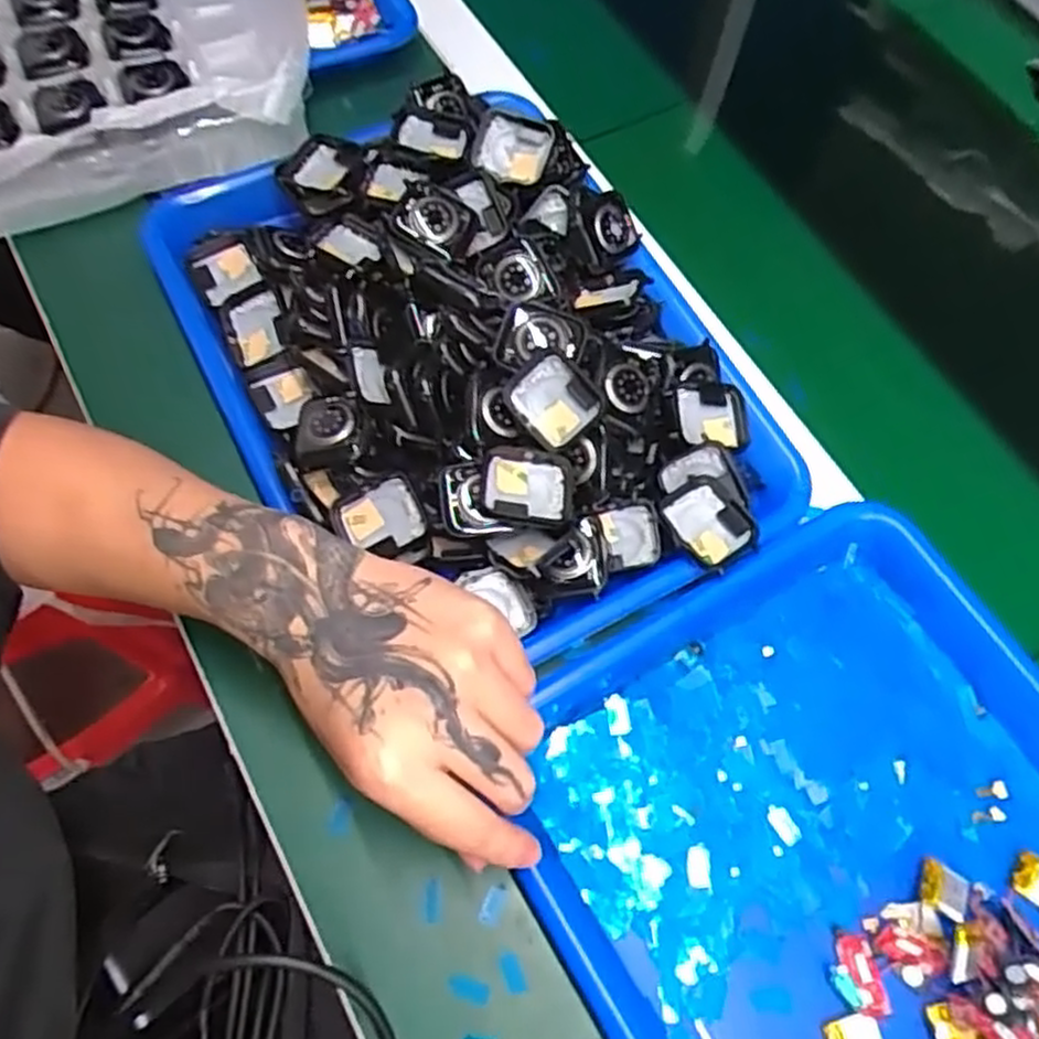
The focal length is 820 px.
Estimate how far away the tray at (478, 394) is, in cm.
43.5
